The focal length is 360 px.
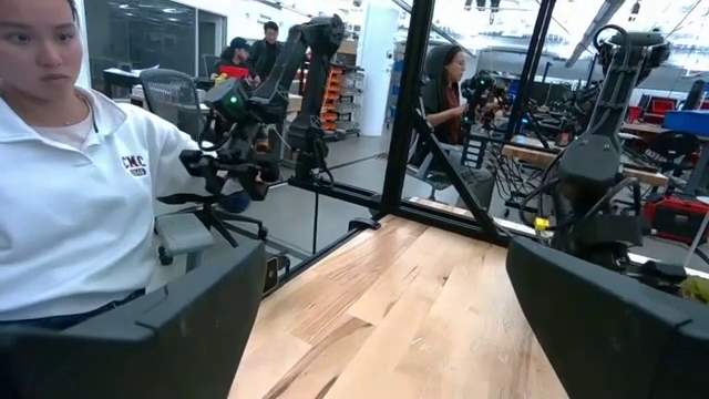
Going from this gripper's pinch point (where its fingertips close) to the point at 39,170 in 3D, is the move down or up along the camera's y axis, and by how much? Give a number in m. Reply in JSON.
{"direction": "up", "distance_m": 0.061}

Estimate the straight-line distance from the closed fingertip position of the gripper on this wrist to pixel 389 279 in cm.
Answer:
44.3

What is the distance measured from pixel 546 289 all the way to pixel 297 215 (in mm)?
2790

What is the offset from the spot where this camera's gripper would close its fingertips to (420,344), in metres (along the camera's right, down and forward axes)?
(0.066, 0.149, 0.299)

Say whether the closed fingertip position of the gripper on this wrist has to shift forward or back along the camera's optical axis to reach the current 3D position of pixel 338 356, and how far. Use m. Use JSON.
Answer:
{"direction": "forward", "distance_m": 0.263}

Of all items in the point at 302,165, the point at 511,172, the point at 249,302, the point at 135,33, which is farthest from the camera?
the point at 135,33

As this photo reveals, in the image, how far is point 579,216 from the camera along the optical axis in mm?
449

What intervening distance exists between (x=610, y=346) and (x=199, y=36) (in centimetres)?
528.7

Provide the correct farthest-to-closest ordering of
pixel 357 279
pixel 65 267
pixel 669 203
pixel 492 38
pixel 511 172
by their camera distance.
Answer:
pixel 492 38
pixel 669 203
pixel 511 172
pixel 65 267
pixel 357 279

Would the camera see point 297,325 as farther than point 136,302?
Yes

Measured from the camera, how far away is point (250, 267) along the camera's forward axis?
0.316 ft

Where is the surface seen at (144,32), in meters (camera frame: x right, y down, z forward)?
(-2.436, -1.920, 4.148)

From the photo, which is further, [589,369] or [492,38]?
[492,38]

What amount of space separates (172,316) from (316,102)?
2.735ft

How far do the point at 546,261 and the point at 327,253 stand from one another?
1.699ft

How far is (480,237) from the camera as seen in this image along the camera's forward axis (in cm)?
73.3

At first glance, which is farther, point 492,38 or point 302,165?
point 492,38

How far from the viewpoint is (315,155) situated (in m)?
0.889

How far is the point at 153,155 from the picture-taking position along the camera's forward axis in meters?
0.709

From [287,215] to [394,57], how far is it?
3.639 metres

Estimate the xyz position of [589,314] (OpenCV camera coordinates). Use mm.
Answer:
(50, 25, 75)

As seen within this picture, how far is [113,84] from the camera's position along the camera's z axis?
316.3 centimetres

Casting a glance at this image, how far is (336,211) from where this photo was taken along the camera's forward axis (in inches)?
117.72

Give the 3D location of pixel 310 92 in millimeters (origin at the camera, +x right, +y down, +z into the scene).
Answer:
(-99, -246, 841)

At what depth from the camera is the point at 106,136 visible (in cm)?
63.4

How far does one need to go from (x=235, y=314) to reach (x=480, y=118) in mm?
2714

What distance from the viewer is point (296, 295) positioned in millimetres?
467
